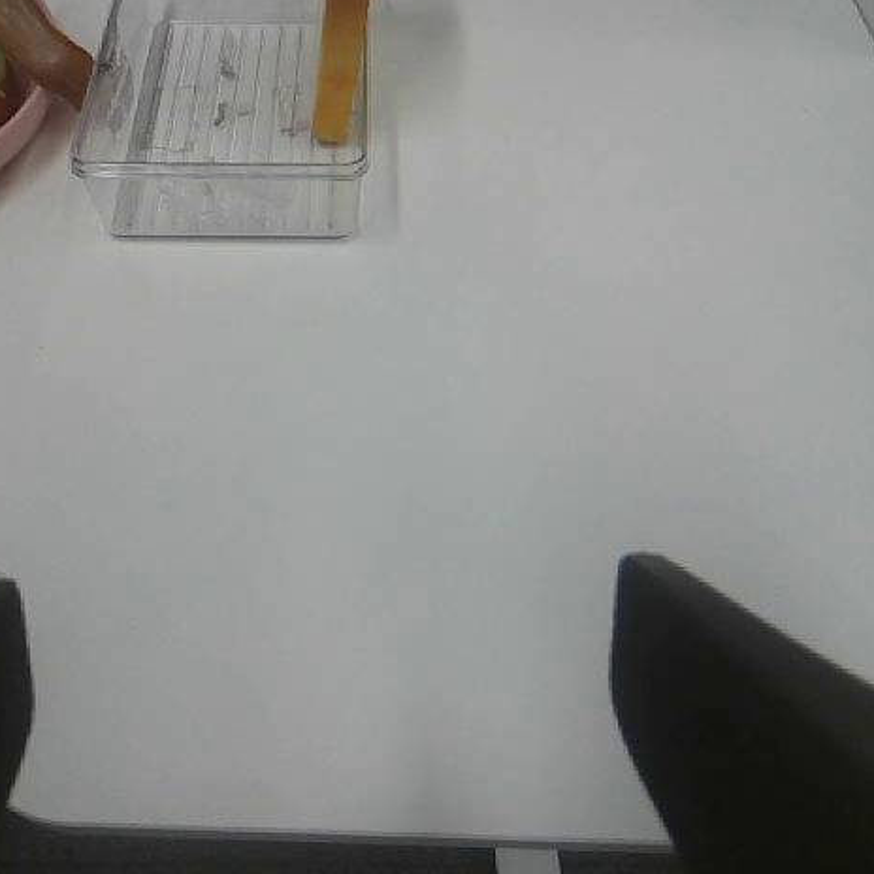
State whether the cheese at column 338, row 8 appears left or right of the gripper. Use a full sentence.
With respect to the fingers, the cheese at column 338, row 8 is located on the right.
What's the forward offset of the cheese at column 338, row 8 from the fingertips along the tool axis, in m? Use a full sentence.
Moving straight along its axis, the tool tip reaches the level of the cheese at column 338, row 8 after 0.350 m.
